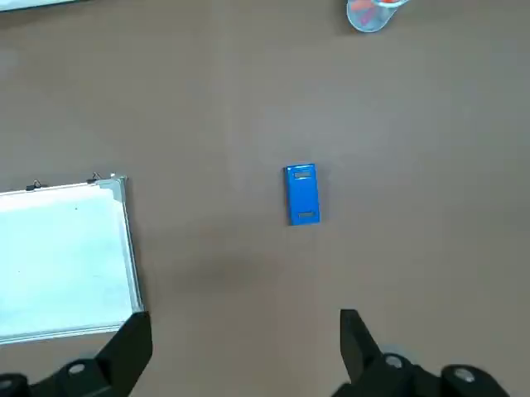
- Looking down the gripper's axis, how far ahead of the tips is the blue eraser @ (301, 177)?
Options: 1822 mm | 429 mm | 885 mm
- 429 mm
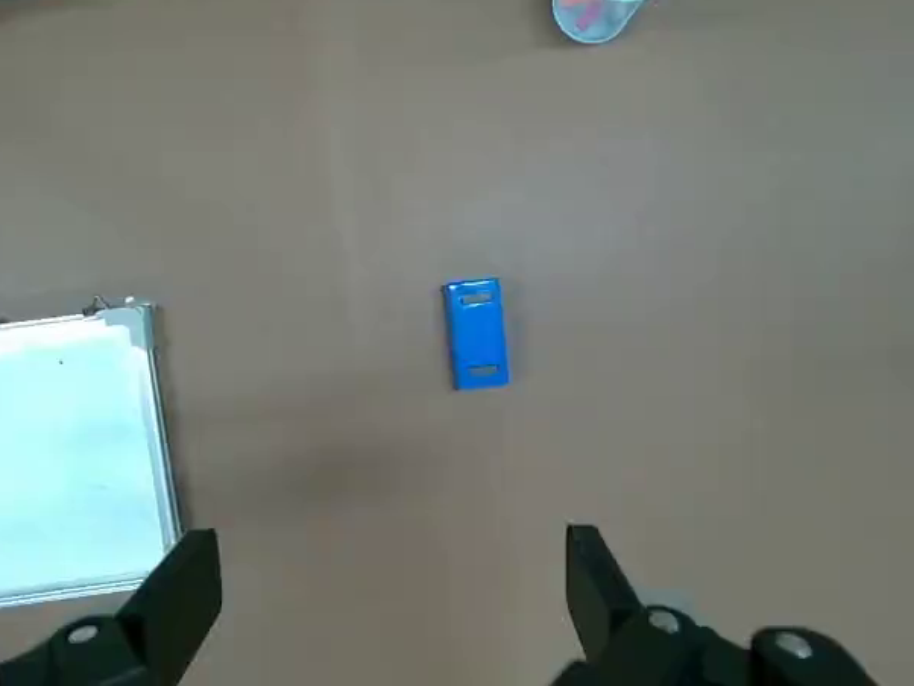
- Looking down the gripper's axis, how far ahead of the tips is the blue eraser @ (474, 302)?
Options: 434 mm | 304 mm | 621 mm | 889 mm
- 434 mm
